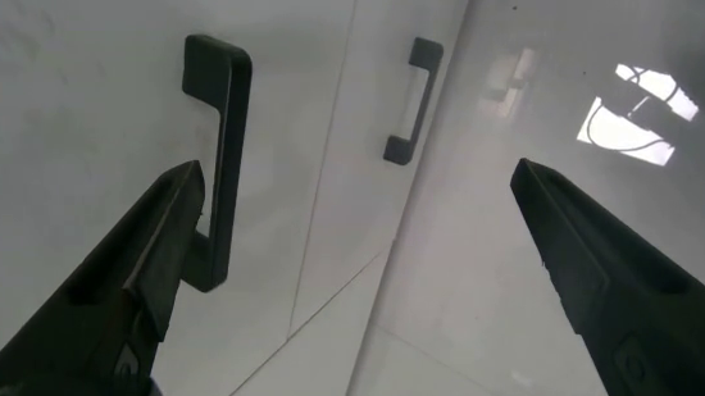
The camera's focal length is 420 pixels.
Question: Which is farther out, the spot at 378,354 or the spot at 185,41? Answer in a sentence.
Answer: Of the spot at 378,354 and the spot at 185,41, the one farther from the camera is the spot at 378,354.

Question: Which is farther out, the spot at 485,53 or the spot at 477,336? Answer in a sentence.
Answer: Of the spot at 485,53 and the spot at 477,336, the one farther from the camera is the spot at 477,336.

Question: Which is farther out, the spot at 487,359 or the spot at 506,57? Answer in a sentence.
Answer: Of the spot at 487,359 and the spot at 506,57, the one farther from the camera is the spot at 487,359.

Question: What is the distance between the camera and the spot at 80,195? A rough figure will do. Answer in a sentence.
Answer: The spot at 80,195 lies at roughly 11 centimetres from the camera.

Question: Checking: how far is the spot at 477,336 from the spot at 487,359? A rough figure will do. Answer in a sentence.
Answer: The 3D distance between the spot at 477,336 and the spot at 487,359 comes to 4 centimetres.

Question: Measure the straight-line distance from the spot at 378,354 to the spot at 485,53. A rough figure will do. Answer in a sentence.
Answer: The vector from the spot at 378,354 to the spot at 485,53 has a length of 50 centimetres.

